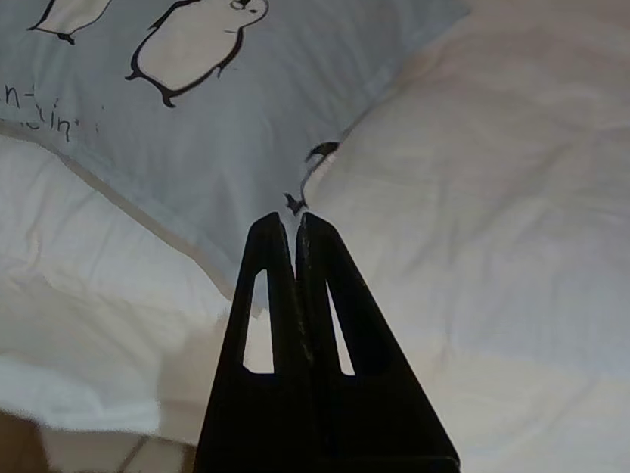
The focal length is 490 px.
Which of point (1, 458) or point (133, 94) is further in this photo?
point (1, 458)

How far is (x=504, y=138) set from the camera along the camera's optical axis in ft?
1.618

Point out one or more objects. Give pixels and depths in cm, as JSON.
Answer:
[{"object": "penguin pillow", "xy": [197, 125], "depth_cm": 32.1}]

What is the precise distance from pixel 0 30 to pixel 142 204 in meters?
0.196

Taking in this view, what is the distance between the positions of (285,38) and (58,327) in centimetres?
32.6

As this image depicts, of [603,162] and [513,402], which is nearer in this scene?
[513,402]

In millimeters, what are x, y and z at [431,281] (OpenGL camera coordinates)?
(88, -35, -387)

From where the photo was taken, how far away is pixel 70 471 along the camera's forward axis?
2.503 feet

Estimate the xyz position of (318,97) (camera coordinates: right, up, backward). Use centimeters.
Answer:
(0.1, 10.2, -36.6)

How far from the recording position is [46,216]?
398 mm

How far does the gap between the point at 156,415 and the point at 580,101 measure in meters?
0.565

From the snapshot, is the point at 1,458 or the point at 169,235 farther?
the point at 1,458

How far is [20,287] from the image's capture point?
0.402 m

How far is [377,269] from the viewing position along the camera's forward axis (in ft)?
1.275

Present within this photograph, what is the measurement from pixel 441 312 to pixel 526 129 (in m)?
0.234

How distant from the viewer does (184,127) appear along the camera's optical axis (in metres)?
0.323

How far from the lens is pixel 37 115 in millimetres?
375

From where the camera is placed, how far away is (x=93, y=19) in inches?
13.95
